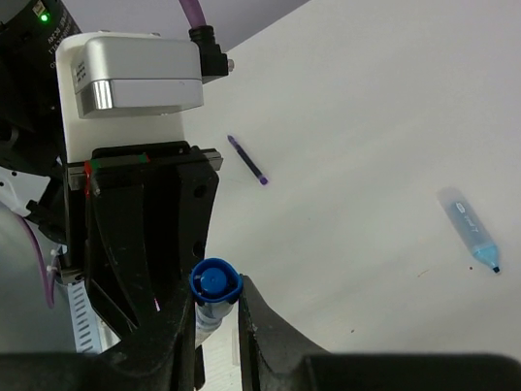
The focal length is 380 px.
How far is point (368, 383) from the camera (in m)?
0.033
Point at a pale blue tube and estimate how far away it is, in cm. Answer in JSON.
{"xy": [477, 240], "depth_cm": 38.9}
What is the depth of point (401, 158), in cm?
47.4
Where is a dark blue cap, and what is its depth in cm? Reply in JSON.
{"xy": [216, 281], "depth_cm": 12.5}
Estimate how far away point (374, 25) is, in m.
0.592
